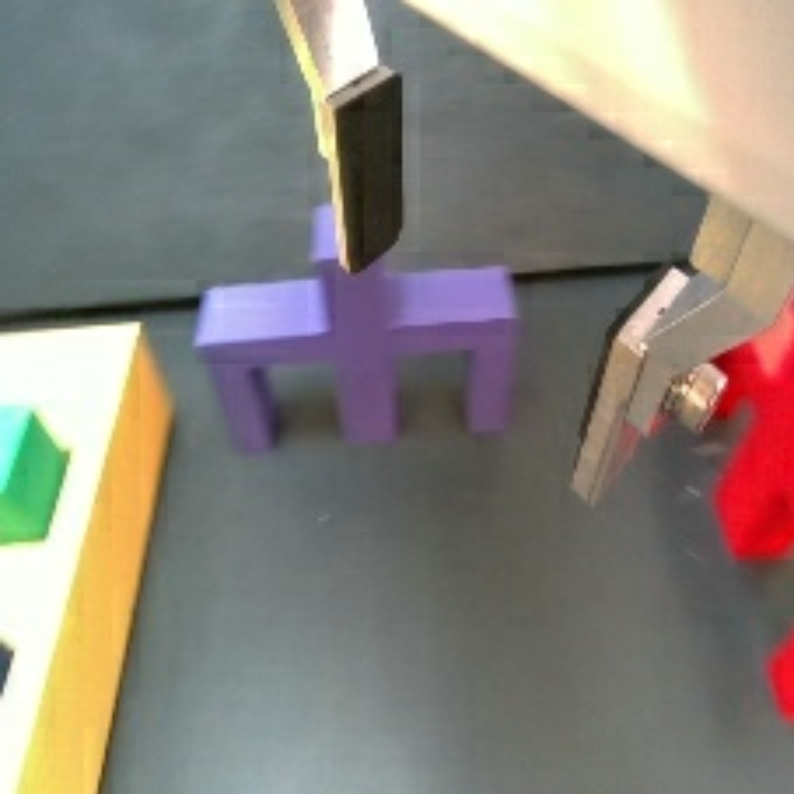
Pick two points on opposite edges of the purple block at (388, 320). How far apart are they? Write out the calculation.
Physical size ≈ 15.8 cm
Opposite edges: (196, 336), (517, 310)
Apparent size = √((517 - 196)² + (336 - 310)²) = 322 px
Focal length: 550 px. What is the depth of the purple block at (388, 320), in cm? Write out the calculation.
Depth = focal length × physical size / apparent size = 550 × 15.8 / 322 = 27.0 cm
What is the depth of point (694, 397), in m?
0.103
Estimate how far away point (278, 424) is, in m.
0.328
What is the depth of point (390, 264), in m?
0.372
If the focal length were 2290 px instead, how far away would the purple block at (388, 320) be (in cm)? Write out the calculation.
Depth = focal length × physical size / apparent size = 2290 × 15.8 / 322 = 112.4 cm
